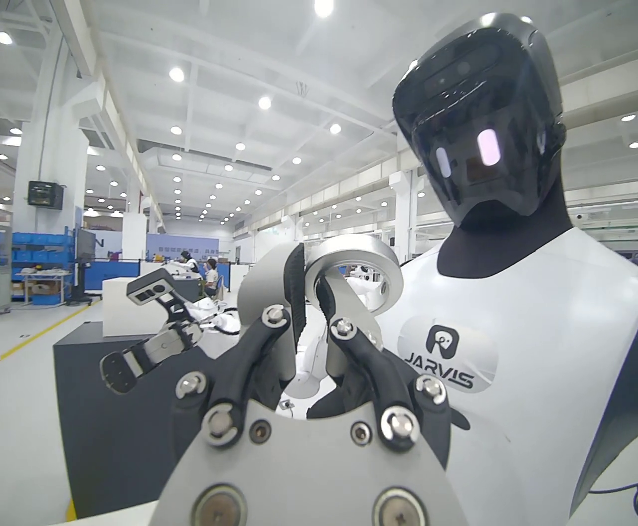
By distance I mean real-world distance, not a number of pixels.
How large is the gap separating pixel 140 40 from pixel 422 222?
749.2cm

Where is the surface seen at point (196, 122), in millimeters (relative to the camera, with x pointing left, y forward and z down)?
(2834, 5730, -3581)

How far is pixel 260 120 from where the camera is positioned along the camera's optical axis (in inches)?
225.21

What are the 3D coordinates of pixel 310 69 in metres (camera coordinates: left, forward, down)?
(0.008, 4.330, -3.714)

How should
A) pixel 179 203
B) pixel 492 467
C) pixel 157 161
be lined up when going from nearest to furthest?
pixel 492 467, pixel 157 161, pixel 179 203

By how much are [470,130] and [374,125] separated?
6.54 m

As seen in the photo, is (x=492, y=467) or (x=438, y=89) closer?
(x=492, y=467)

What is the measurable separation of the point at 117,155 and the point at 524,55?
8.17 meters

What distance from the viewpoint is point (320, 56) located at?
13.694 feet

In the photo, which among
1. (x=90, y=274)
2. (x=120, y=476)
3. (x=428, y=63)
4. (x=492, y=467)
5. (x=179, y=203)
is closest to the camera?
(x=492, y=467)

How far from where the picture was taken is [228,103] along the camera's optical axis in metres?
5.21

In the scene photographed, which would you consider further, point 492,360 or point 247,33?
point 247,33

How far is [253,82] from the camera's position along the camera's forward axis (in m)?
4.55

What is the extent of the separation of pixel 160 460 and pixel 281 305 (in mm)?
1451

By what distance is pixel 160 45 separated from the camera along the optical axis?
152.97 inches

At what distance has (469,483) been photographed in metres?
0.21

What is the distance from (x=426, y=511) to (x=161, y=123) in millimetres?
7764

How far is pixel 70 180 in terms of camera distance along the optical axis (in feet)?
14.49

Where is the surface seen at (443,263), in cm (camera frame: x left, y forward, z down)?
(-17.1, 30.4, -0.4)

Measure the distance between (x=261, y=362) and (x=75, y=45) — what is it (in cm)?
630.0

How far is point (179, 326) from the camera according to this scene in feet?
1.23

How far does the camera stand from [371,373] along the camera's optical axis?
0.07 m

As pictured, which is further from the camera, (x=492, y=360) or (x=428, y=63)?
(x=428, y=63)
